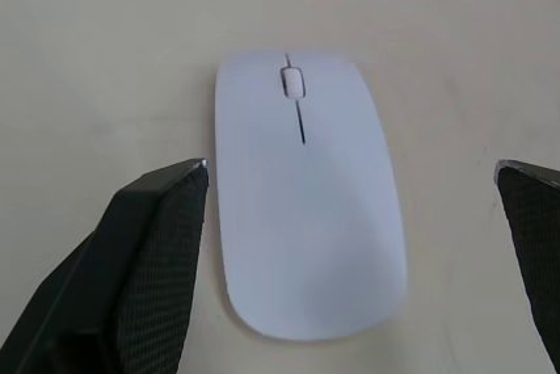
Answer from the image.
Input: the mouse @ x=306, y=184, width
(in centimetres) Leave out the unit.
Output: 5.7
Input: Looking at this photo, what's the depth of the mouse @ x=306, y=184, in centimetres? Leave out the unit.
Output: 16.0
